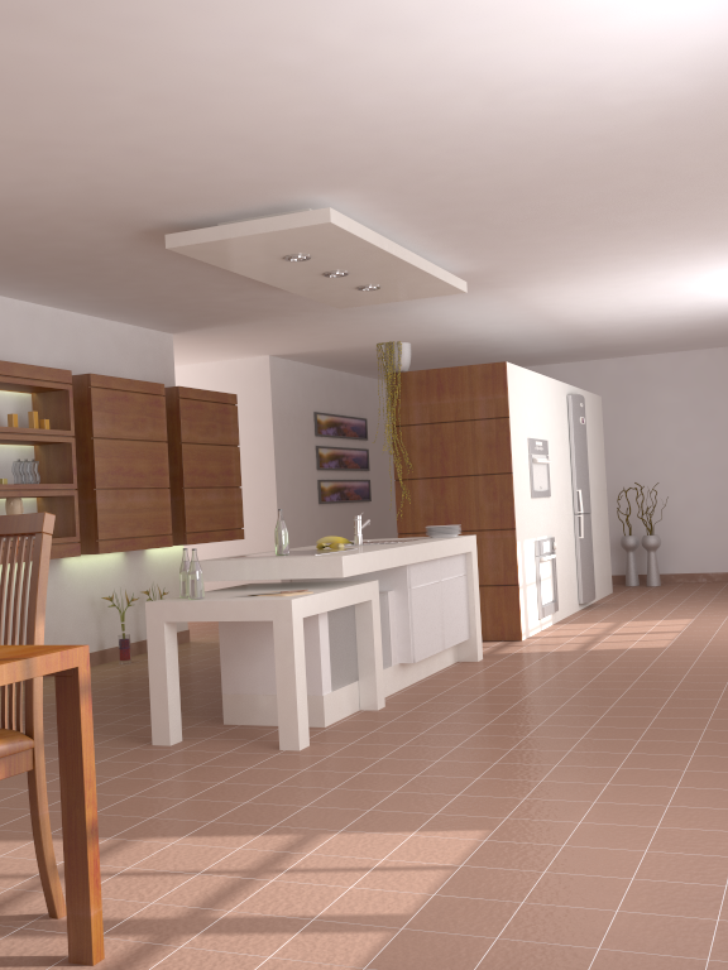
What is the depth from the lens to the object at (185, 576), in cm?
522.0
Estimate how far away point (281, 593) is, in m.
5.102
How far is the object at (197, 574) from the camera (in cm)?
508.9
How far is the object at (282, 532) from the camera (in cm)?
560.0
